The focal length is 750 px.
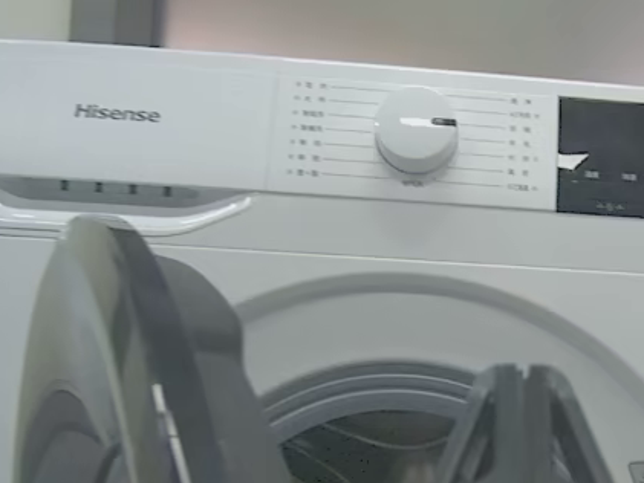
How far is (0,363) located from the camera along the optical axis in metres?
0.540

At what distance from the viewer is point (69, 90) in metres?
0.555

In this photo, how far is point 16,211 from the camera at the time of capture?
55.4cm

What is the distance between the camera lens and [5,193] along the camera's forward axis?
0.558 meters

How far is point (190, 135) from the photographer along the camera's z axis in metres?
0.538

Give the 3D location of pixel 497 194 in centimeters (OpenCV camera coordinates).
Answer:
(11.5, -3.1, 50.0)

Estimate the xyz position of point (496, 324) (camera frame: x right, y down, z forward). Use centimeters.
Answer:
(11.7, 5.8, 50.8)

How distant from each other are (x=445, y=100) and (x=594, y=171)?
0.362 feet

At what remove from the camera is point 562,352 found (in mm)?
496

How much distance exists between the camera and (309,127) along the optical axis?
0.525 meters

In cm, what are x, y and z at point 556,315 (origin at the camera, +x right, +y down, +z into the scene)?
(15.4, 5.0, 48.9)

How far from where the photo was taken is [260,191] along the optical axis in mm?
529

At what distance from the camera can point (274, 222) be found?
0.526m
